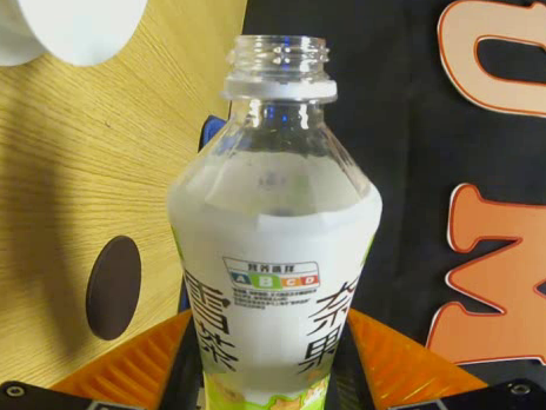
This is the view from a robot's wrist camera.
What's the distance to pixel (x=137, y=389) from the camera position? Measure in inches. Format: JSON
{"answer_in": 3.4}
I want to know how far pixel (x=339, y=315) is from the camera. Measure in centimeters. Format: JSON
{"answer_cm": 9.9}
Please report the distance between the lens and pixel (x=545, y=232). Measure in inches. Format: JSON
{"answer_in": 19.3}
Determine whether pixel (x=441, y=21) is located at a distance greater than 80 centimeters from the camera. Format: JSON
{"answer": false}
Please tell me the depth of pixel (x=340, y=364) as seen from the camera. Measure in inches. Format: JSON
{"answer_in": 4.4}
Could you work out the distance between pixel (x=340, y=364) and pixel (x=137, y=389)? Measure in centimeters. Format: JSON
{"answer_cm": 6.2}
